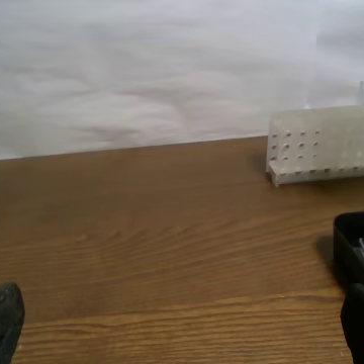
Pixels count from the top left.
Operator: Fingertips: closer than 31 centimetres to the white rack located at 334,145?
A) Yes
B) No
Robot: B
